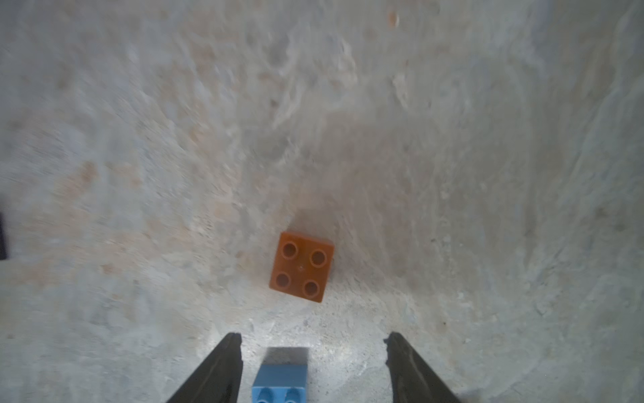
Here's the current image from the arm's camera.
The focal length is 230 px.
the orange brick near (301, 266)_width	3.3 centimetres
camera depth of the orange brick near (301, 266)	13.0 centimetres
